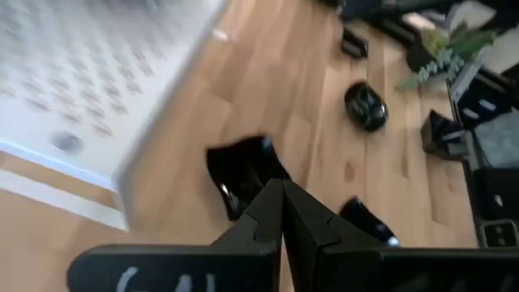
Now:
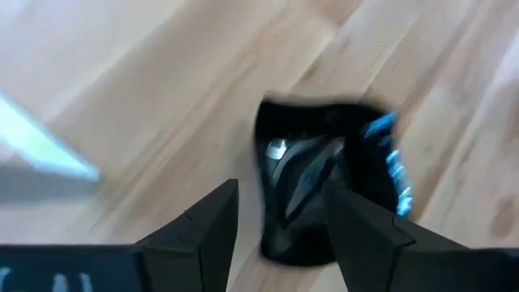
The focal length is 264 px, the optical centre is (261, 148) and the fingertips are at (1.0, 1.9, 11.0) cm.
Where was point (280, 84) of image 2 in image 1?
[210, 140]
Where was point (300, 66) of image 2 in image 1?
[218, 128]
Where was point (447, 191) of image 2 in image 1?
[316, 168]
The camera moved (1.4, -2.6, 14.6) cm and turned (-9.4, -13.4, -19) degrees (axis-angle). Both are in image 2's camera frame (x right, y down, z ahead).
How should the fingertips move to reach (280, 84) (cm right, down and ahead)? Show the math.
Match in image 1: (210, 140)
Lens distortion: small
Without the rotation = (210, 140) rotated by (9.4, 13.4, 19) degrees = (284, 91)
Parallax in y = 91 - 84 = 7 px, too small to triangulate
Depth ≈ 17.9 cm
Right of the camera = (x - centre x) * depth / focal length = (280 - 261) * 17.9 / 264 = 1.3 cm
Down from the camera = (y - centre y) * depth / focal length = (84 - 148) * 17.9 / 264 = -4.3 cm
From the fingertips = (right, down, depth) - fingertips = (1.3, -4.3, 17.9) - (1.0, 1.9, 11.0) = (0.3, -6.2, 6.9) cm
Between the fingers? no
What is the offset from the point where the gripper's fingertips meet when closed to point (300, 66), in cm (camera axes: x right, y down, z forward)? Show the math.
Match in image 1: (218, 128)
Lens distortion: small
Without the rotation = (218, 128) rotated by (9.4, 13.4, 19) degrees = (295, 81)
Parallax in y = 81 - 66 = 15 px
Pixels from centre = 81 - 148 = -67 px
Depth = (focal length * move down - pixels from centre * move ahead) / parallax = (264 * (-2.6) - (-67) * 14.6) / 15 = (-686.4 - (-978.2)) / 15 = 291.8 / 15 = 19.5 cm
Right of the camera = (x - centre x) * depth / focal length = (300 - 261) * 19.5 / 264 = 2.9 cm
Down from the camera = (y - centre y) * depth / focal length = (66 - 148) * 19.5 / 264 = -6.1 cm
From the fingertips = (right, down, depth) - fingertips = (2.9, -6.1, 19.5) - (1.0, 1.9, 11.0) = (1.9, -8.0, 8.5) cm
Between the fingers? no
